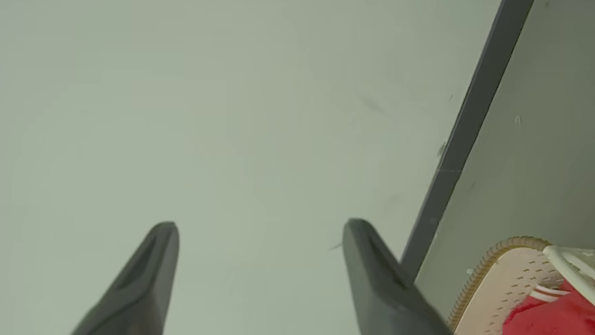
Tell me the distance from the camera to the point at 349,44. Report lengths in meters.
The distance from the camera to the point at 349,44 is 0.561 meters.
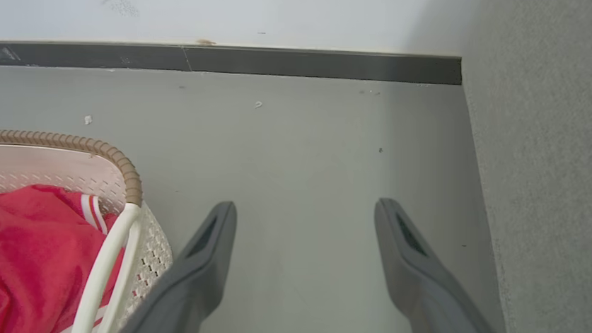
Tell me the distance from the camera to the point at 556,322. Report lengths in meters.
The distance from the camera to the point at 556,322 is 0.173 meters.
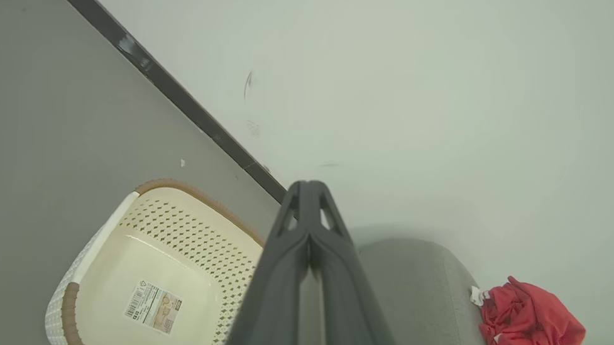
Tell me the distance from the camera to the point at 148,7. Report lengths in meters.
The distance from the camera to the point at 148,7 is 0.529 meters.
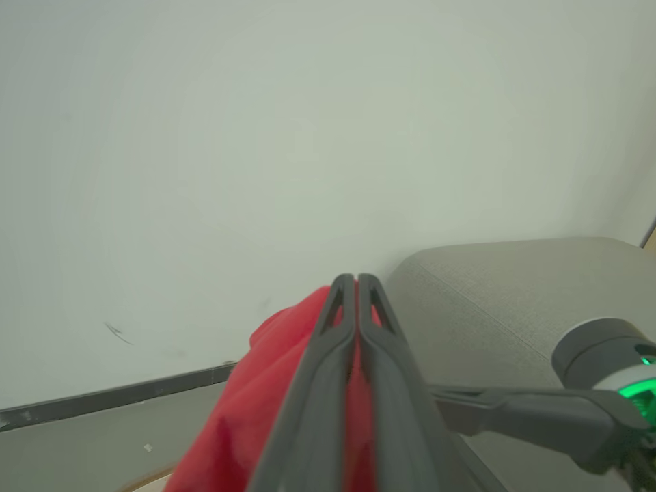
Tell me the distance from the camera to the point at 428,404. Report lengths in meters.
The distance from the camera to the point at 428,404 is 0.061 meters.
